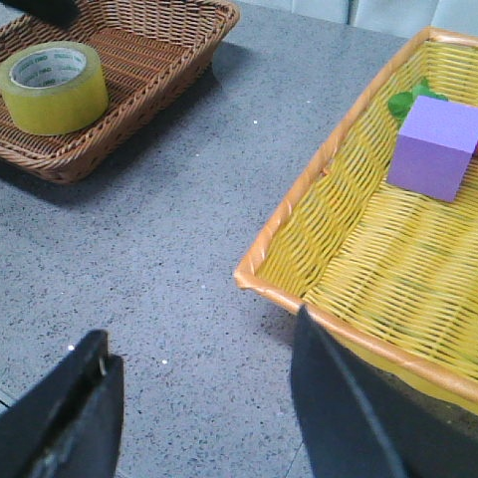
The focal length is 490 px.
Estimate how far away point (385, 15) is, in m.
0.66
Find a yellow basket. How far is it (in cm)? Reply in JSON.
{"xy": [403, 273], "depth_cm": 38.8}
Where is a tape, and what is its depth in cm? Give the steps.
Position in the image: (52, 87)
Edge pixels: (4, 99), (102, 77)
Size in the image = √((102 − 4)² + (99 − 77)²) = 100 px
Physical size ≈ 10.3 cm
Depth = focal length × physical size / size in the image = 490 × 10.3 / 100 = 50.5 cm
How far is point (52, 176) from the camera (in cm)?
46.1
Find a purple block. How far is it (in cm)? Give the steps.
Position in the image: (439, 133)
Edge pixels: (421, 192), (451, 102)
Size in the image = √((451 − 421)² + (192 − 102)²) = 95 px
Physical size ≈ 8.1 cm
Depth = focal length × physical size / size in the image = 490 × 8.1 / 95 = 41.8 cm
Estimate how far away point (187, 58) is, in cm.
52.2
